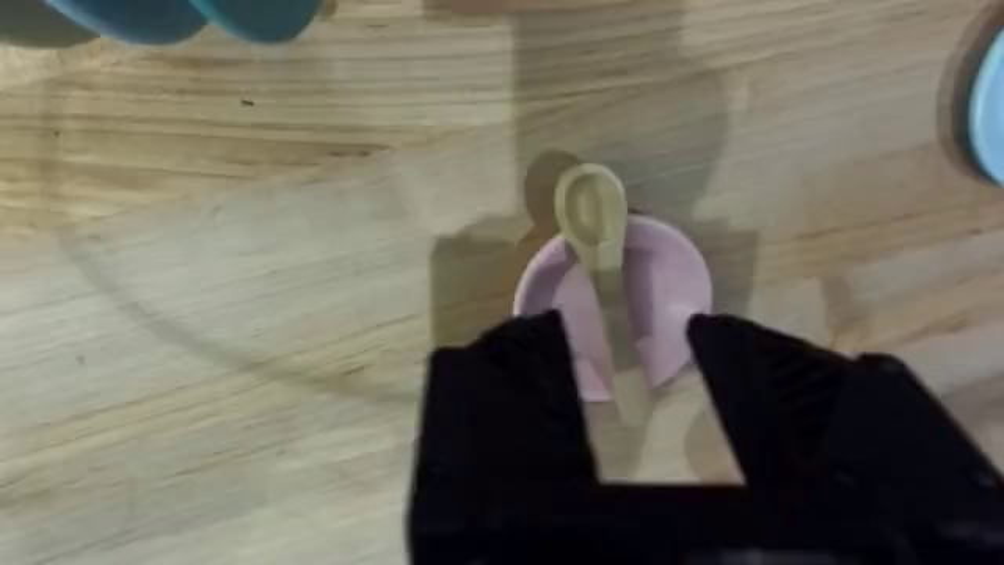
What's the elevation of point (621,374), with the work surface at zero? 0.016m
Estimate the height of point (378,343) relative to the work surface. 0.000m
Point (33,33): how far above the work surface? 0.075m
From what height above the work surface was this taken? 0.211m
